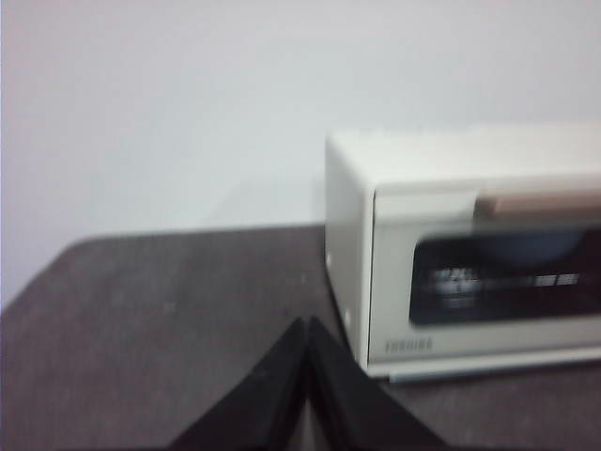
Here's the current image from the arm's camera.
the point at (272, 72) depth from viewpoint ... 653 millimetres
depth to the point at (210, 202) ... 725 millimetres
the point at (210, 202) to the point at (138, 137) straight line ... 151 millimetres
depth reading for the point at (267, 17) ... 622 millimetres
